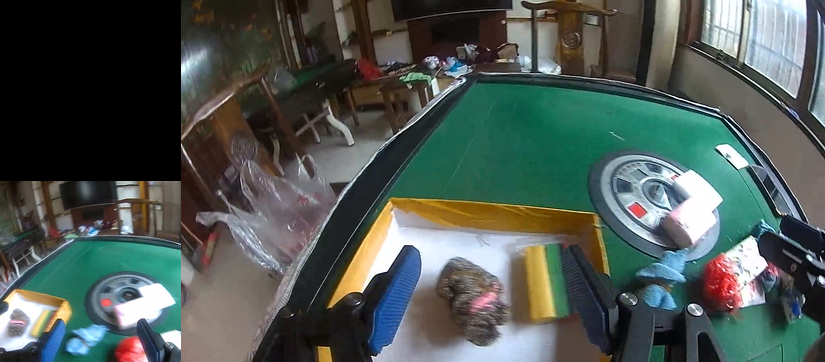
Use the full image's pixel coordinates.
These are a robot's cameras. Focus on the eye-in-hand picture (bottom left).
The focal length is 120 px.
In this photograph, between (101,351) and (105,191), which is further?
(105,191)

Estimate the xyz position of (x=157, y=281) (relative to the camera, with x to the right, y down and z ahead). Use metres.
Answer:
(0.196, 0.023, 0.317)

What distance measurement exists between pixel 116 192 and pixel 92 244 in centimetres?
185.5

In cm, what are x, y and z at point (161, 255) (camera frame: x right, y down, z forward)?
(29.2, -7.6, 44.1)

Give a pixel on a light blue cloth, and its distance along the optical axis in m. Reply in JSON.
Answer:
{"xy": [86, 338], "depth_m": 0.185}

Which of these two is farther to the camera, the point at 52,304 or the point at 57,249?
the point at 57,249

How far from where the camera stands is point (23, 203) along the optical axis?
277.1 centimetres

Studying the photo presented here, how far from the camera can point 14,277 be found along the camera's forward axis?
0.758 meters

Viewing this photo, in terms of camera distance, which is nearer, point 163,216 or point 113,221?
point 163,216

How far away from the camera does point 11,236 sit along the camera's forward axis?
5.163 ft

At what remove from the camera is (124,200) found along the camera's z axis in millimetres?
976

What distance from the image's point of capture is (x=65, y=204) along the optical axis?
7.822 ft

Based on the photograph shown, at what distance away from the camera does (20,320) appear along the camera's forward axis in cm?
23.0

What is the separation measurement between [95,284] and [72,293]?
0.072 meters

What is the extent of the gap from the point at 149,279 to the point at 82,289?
20.1 cm

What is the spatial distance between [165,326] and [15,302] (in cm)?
42.5

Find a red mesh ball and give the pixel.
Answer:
[130, 355]

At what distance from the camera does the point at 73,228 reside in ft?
9.101

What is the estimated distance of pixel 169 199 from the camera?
1474mm
